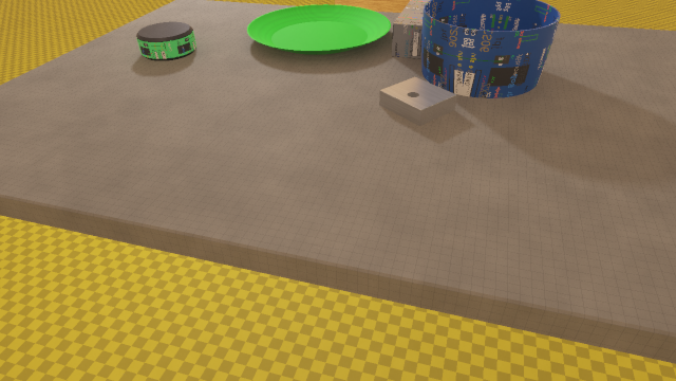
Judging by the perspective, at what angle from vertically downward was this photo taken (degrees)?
53
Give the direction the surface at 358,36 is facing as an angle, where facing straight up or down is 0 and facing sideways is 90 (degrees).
0
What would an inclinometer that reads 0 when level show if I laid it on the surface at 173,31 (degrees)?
1
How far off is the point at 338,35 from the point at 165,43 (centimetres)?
27.5
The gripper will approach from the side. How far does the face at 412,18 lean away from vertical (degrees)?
90
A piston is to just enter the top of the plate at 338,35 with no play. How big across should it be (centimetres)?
23.2
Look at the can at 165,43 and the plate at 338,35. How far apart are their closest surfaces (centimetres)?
8.2
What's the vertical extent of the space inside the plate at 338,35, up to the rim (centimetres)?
1.9
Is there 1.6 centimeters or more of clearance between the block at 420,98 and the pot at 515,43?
Yes
